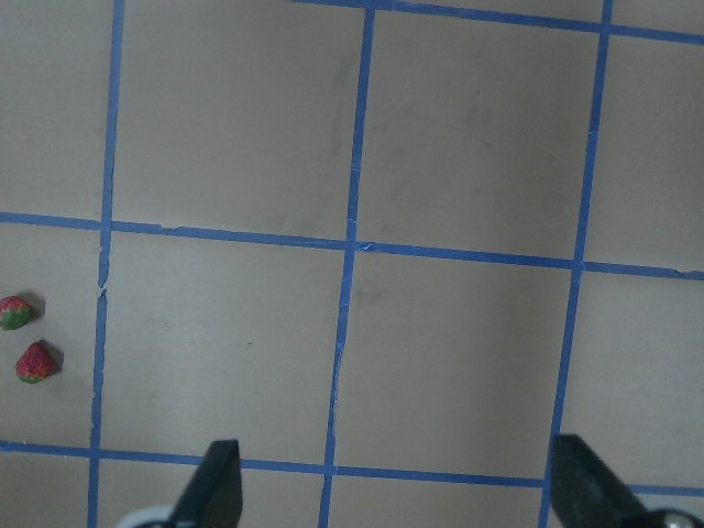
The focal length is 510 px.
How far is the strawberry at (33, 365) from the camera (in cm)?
49.4
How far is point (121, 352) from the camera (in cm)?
52.2
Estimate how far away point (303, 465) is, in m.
0.541
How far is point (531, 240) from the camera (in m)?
0.525
